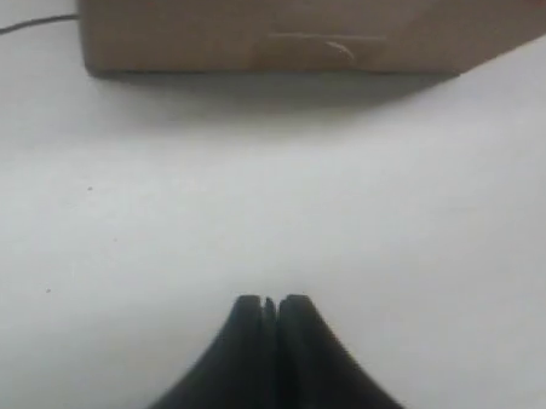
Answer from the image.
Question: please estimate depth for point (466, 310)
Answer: About 0.324 meters

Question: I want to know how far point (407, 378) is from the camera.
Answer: About 0.314 meters

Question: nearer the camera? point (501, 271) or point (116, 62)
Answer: Point (116, 62)

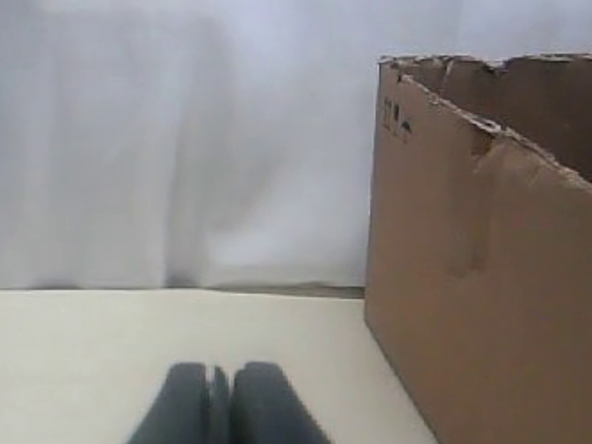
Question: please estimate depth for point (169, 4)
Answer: About 0.581 meters

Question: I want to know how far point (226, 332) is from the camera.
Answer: About 0.602 meters

